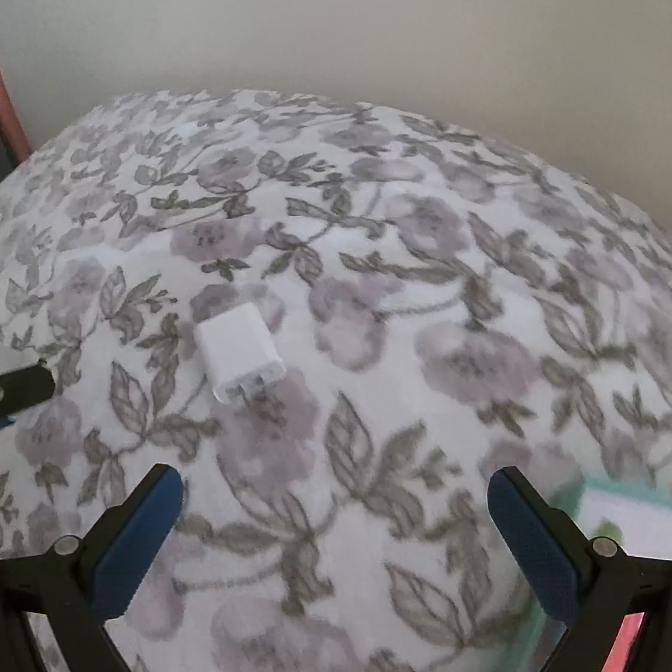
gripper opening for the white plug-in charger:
4 cm
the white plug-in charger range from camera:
20 cm
